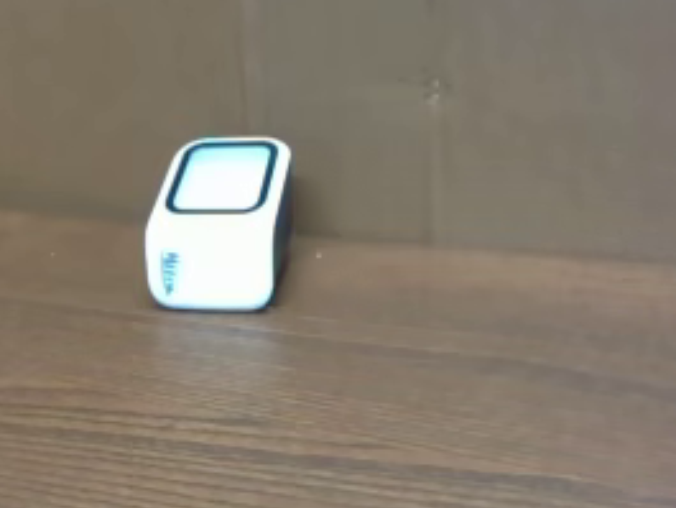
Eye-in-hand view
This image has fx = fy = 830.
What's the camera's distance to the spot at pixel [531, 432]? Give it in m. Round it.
0.43 m.
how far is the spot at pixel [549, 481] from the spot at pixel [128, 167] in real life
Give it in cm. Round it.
47 cm.
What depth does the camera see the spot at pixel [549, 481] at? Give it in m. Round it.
0.40 m.
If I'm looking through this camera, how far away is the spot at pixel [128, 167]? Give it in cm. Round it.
73 cm.
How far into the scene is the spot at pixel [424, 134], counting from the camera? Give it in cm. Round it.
63 cm.
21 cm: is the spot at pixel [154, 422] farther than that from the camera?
Yes.
